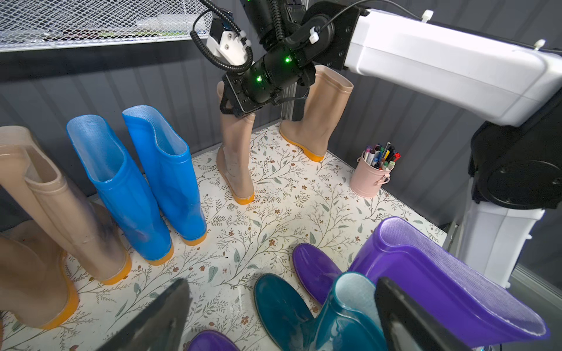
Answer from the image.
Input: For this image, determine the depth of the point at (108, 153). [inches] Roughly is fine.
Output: about 11 in
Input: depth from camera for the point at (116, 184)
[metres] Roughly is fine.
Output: about 0.25 m
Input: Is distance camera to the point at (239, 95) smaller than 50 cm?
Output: yes
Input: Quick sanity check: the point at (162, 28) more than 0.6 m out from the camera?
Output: no
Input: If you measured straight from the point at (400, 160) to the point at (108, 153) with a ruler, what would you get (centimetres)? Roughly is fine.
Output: about 74 cm
